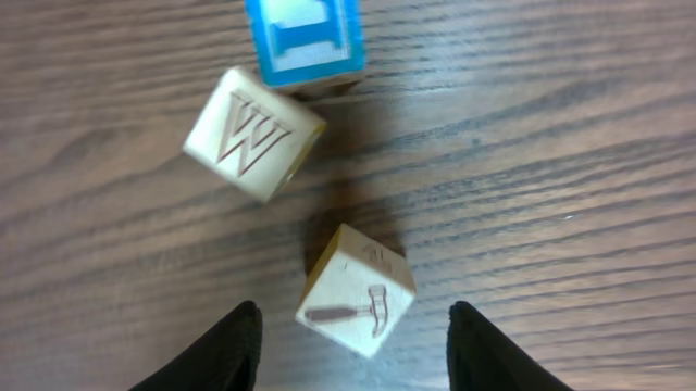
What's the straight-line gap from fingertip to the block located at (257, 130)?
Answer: 5.9 centimeters.
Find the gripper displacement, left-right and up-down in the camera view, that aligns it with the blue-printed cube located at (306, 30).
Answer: Left by 1.1 centimeters, then up by 7.0 centimeters.
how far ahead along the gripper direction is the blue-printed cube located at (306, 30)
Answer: 3.5 centimeters.
